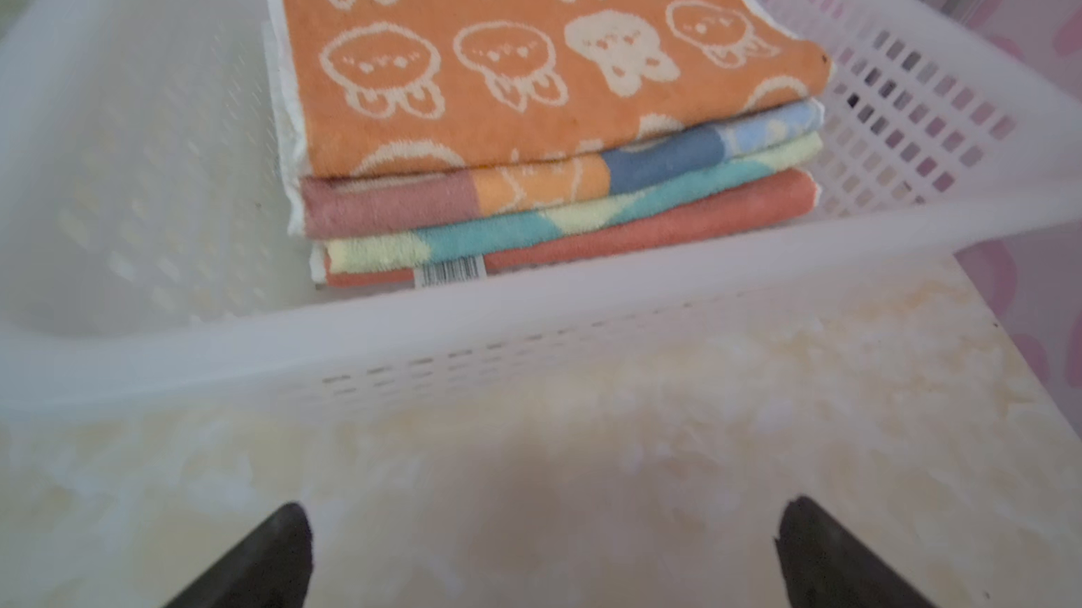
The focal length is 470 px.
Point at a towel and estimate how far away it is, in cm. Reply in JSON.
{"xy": [445, 68], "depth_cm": 21.3}
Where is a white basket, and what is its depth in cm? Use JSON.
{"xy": [91, 281], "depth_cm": 10.3}
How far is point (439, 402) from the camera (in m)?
0.186
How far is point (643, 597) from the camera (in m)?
0.155
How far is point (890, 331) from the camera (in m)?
0.240
